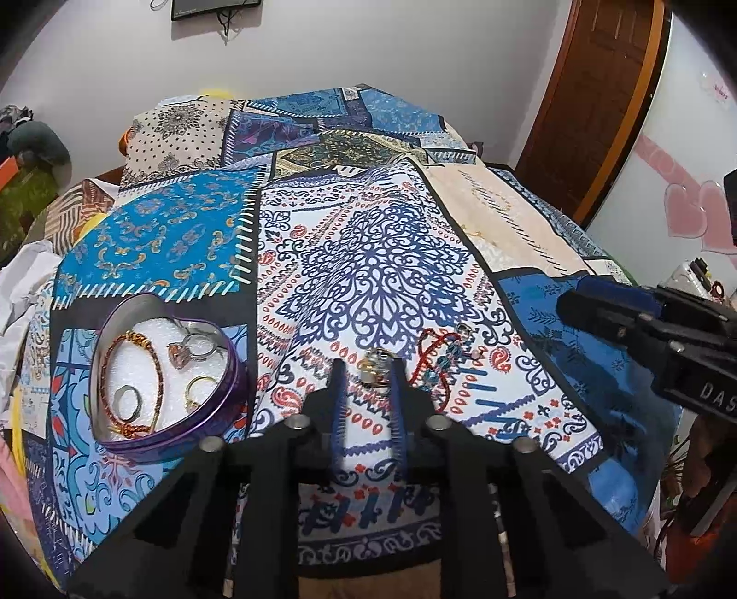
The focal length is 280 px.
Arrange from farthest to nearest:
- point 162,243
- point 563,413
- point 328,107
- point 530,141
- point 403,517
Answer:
point 530,141 → point 328,107 → point 162,243 → point 563,413 → point 403,517

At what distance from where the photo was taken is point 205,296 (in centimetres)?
18.4

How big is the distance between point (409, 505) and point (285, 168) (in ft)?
1.268

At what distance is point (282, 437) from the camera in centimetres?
7.3

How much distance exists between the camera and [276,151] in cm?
38.0

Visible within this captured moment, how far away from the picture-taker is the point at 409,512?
7.8cm

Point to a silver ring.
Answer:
(127, 401)

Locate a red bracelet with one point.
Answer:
(435, 364)

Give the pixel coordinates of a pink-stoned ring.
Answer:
[196, 347]

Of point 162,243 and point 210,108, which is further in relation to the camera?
point 210,108

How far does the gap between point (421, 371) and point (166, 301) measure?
18.5 cm

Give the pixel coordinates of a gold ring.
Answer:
(198, 387)

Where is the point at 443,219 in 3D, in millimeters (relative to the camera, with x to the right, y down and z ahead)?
(60, -63, 218)

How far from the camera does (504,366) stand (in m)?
0.132

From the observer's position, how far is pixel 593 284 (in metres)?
0.118

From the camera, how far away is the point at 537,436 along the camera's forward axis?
95 mm

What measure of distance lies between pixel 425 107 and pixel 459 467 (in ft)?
5.823

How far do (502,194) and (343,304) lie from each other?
0.292 meters

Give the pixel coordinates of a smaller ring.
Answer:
(462,330)

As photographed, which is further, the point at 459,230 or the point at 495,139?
the point at 495,139

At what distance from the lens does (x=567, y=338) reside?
0.135 meters

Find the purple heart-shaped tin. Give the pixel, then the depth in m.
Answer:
(221, 406), 0.118 m

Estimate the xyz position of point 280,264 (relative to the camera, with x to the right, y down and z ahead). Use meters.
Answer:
(-0.070, -0.026, 0.214)
